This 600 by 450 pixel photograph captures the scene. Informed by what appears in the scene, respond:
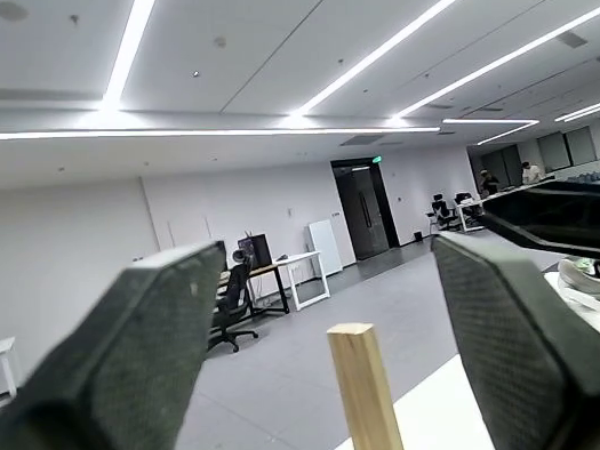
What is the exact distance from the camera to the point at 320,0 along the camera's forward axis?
227.3 centimetres

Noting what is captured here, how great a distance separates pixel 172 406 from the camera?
0.07m

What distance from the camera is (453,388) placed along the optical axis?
494 mm

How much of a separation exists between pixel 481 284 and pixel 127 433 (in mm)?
70

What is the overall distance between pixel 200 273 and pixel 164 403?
28mm

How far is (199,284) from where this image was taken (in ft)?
0.27

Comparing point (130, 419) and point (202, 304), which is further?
point (202, 304)

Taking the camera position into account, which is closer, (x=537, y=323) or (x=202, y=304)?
(x=537, y=323)

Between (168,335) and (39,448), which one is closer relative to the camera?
(39,448)

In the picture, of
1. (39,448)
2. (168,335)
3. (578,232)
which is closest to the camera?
(39,448)

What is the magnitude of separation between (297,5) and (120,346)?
2.64 m

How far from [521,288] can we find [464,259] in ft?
0.05

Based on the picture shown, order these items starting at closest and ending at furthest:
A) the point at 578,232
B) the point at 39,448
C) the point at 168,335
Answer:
the point at 39,448 < the point at 168,335 < the point at 578,232

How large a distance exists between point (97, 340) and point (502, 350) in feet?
0.23

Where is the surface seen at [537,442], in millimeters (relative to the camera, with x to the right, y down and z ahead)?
(38, 35, 53)

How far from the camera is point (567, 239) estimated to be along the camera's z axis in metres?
0.17

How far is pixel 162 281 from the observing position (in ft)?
0.22

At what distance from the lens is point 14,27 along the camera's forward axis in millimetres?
1912

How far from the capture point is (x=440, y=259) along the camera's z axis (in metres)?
0.09

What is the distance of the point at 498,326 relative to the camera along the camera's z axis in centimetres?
6.4

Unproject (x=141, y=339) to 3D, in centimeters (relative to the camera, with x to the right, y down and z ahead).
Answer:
(-2.8, 2.0, 6.0)

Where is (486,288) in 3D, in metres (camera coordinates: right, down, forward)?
(0.037, 0.013, 0.068)
